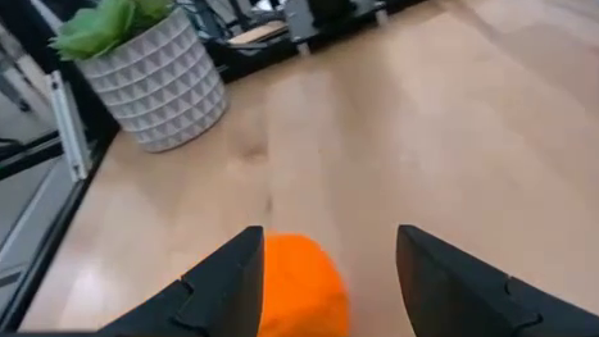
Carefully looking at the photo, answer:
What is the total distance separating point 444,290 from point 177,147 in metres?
0.444

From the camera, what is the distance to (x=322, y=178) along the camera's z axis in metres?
0.338

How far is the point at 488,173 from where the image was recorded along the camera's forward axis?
27.7cm

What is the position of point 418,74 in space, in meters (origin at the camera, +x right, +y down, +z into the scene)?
(0.115, -0.090, 0.403)

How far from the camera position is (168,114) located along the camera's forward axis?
0.456 m

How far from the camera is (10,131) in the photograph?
3.657 metres

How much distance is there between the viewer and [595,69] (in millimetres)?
313

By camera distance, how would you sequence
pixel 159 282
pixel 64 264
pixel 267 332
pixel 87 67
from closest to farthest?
pixel 267 332, pixel 159 282, pixel 64 264, pixel 87 67

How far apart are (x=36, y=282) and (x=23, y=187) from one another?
2965 millimetres

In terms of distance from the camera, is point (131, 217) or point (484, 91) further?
point (131, 217)

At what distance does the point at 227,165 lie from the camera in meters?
0.411

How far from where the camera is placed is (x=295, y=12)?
2.001 feet

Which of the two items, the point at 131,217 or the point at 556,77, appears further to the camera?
the point at 131,217

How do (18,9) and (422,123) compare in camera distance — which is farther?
(18,9)

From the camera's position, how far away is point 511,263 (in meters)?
0.223

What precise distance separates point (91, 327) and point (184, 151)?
0.707ft

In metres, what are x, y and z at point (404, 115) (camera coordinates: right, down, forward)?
(0.091, -0.046, 0.362)

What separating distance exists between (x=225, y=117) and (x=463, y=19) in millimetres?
291

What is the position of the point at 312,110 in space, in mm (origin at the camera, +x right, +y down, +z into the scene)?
(13, -59, 431)

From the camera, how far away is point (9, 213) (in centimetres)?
259.6

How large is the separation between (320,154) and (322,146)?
1.0 centimetres

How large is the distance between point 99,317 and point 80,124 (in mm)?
324

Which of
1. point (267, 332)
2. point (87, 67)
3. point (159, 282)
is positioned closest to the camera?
point (267, 332)
